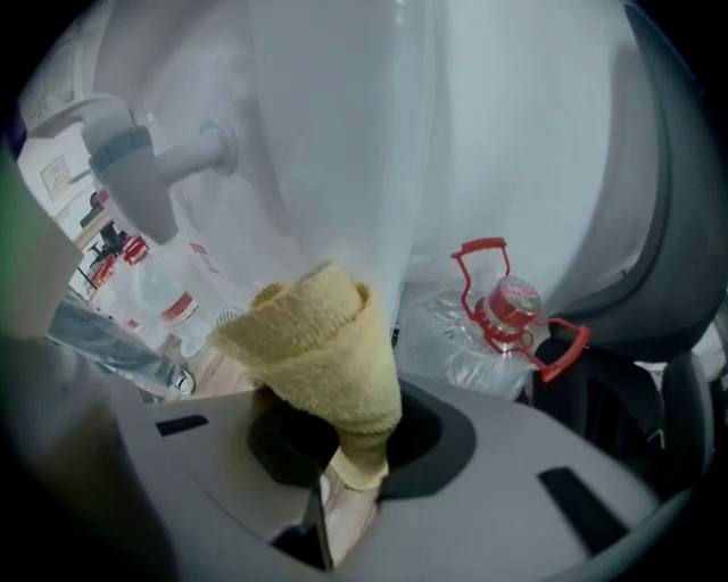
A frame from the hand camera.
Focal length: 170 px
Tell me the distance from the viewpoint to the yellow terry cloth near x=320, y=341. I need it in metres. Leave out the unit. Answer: 0.059
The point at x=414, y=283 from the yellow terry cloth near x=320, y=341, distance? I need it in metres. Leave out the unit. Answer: 0.338
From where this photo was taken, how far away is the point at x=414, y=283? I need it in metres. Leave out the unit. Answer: 0.373
